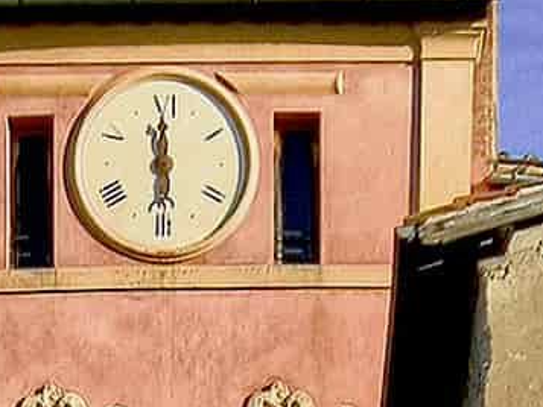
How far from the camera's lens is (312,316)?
33.9 meters

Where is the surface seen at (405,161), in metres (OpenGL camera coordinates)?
(1.14, 0.36, -34.58)

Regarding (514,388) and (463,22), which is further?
(463,22)

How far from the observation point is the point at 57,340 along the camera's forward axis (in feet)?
111

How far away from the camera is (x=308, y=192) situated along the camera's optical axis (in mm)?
34588

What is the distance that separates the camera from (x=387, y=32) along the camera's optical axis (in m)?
34.7

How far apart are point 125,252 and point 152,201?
0.50 m

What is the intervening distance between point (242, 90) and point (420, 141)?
1.58m

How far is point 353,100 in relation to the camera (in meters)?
34.6

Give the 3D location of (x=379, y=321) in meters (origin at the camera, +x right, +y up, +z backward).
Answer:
(0.90, -0.98, -33.75)

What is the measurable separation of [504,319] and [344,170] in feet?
51.5

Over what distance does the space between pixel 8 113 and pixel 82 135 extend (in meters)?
0.67

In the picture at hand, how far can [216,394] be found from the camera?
1329 inches

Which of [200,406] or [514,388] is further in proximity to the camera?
[200,406]

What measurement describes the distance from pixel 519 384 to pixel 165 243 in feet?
51.0

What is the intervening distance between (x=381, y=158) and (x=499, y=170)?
43.2 inches

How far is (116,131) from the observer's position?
3445 centimetres

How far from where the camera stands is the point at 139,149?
34.4m

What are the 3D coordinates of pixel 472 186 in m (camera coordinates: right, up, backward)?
(1.70, 0.15, -34.44)

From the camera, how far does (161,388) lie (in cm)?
3379
